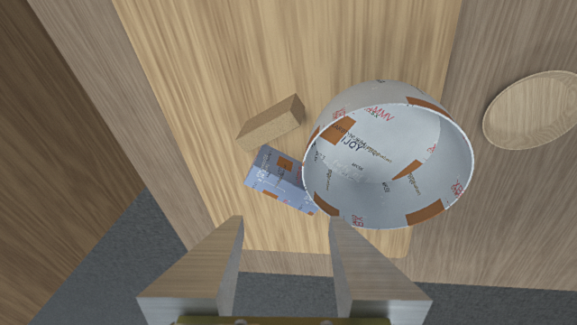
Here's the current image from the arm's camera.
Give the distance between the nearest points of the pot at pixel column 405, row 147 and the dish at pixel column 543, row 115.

About 2.8 cm

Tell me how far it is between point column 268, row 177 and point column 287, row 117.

About 7.1 cm

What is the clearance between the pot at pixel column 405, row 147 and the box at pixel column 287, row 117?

About 1.1 cm

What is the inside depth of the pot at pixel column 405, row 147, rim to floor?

About 6.1 cm

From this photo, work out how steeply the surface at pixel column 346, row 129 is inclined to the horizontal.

About 0°

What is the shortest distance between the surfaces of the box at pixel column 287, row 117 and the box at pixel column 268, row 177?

About 1.4 cm

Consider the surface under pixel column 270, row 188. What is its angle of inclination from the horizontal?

About 0°

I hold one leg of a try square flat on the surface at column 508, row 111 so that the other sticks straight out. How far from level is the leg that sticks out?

About 90°

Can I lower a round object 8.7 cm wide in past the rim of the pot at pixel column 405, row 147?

Yes

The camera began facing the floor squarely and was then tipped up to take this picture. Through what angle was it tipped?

About 39°

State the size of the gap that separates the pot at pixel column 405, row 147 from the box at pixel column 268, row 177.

About 0.3 cm

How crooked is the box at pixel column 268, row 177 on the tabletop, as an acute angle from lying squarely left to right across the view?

About 27°

